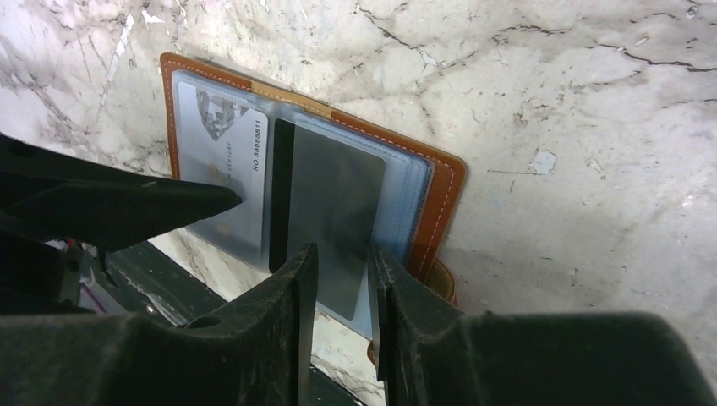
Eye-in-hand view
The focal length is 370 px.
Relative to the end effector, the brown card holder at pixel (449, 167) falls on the right.
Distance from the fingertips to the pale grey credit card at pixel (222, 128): 0.08 metres.
